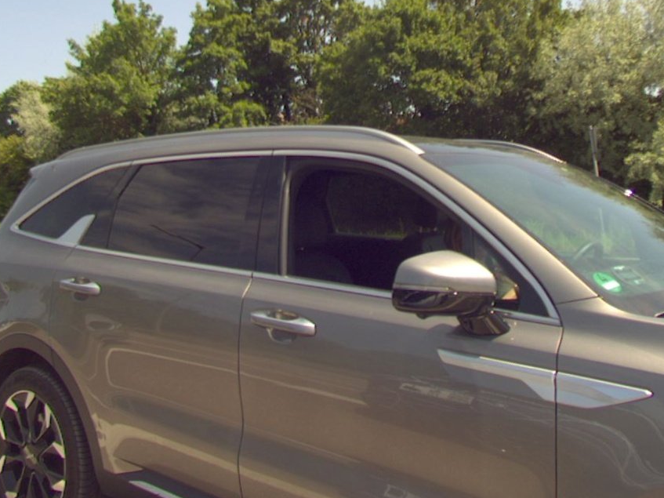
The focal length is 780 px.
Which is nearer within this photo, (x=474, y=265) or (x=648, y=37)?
(x=474, y=265)

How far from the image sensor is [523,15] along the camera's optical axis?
23477mm

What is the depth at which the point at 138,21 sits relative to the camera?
28529 mm

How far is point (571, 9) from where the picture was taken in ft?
78.9

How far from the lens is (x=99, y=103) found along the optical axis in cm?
2902

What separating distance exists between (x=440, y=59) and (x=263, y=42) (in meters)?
8.79

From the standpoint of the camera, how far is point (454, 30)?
26280 millimetres

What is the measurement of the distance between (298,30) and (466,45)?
10.8m

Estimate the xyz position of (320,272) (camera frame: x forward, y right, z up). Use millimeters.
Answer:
(4234, -68, -120)

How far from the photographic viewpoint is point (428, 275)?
394 centimetres

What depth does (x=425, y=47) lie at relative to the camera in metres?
22.3

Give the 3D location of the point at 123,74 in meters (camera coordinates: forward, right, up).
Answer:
(27.64, -7.56, 6.13)

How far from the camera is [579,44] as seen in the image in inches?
845

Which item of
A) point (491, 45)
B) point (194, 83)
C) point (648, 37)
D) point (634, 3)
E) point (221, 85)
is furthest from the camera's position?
point (194, 83)

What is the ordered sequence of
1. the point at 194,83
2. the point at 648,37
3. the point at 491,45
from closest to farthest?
the point at 648,37 → the point at 491,45 → the point at 194,83

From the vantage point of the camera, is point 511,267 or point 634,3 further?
point 634,3

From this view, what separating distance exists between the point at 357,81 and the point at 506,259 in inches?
791

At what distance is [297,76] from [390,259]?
1037 inches

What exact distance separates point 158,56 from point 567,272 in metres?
28.5

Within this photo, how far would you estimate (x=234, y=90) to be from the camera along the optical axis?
28476 mm

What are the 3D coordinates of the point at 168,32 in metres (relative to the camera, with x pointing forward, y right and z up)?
(30.49, -6.56, 8.44)

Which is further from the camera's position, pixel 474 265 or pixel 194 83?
pixel 194 83

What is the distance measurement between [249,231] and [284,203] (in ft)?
4.74
